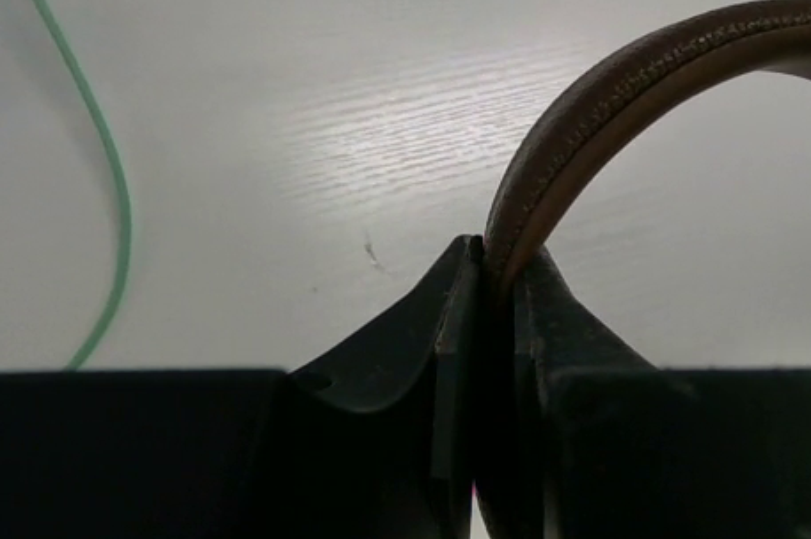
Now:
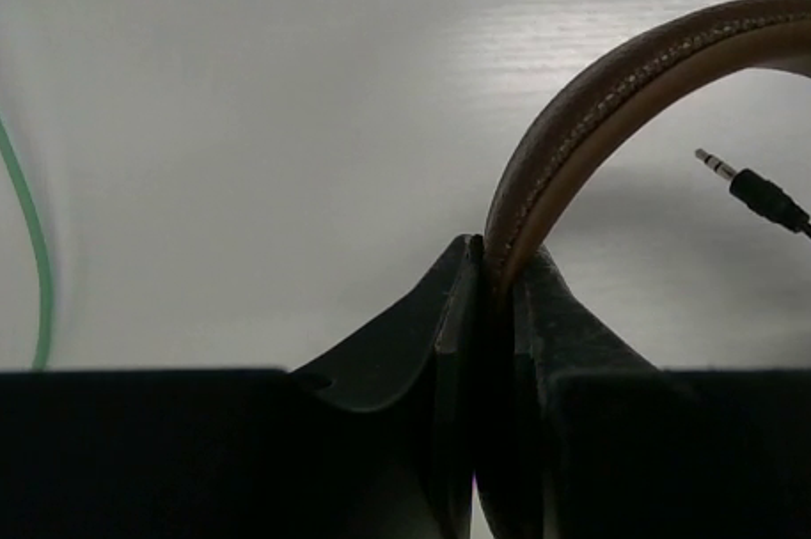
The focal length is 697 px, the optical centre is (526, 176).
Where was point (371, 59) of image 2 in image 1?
[373, 14]
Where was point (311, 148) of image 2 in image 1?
[336, 83]
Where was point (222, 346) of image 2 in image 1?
[286, 248]
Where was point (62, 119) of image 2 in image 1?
[115, 77]
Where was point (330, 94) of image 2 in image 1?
[345, 42]
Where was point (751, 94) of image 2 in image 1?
[649, 23]
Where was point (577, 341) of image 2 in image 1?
on the gripper
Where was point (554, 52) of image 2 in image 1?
[508, 2]
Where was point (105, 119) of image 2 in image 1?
[155, 74]
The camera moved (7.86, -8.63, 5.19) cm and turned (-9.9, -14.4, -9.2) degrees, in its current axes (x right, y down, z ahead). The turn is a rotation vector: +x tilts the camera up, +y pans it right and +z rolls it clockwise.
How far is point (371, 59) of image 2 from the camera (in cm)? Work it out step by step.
Match in image 1: (373, 14)
Lens distortion: small
Corrected for the turn = (373, 14) rotated by (9.9, 14.4, 9.2) degrees = (585, -125)
Shift in x = 585 - 371 = 214 px
Pixels from centre = 585 - 526 = 59 px
Depth = (focal length * move right - pixels from centre * move ahead) / shift = (697 * 7.86 - 59 * 5.19) / 214 = (5478.42 - 306.21) / 214 = 5172.21 / 214 = 24.2 cm
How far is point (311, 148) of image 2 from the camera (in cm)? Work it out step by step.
Match in image 1: (336, 83)
Lens distortion: small
Corrected for the turn = (336, 83) rotated by (9.9, 14.4, 9.2) degrees = (538, -54)
Shift in x = 538 - 311 = 227 px
Pixels from centre = 538 - 526 = 12 px
Depth = (focal length * move right - pixels from centre * move ahead) / shift = (697 * 7.86 - 12 * 5.19) / 227 = (5478.42 - 62.28) / 227 = 5416.14 / 227 = 23.9 cm
